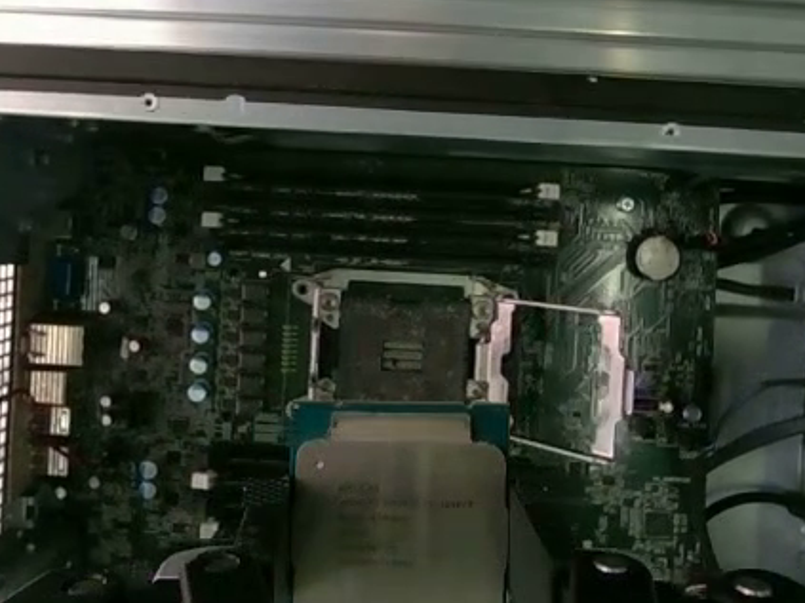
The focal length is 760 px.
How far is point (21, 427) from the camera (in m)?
0.319
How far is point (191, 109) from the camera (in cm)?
19.9
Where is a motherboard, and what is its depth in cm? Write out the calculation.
Location: (202, 252)
Edges: (32, 347), (708, 382)
Apparent size = √((708 − 32)² + (382 − 347)²) = 677 px
True size ≈ 30.0 cm
Depth = focal length × true size ÷ apparent size = 760 × 30.0 ÷ 677 = 33.7 cm
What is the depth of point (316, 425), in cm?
15.4
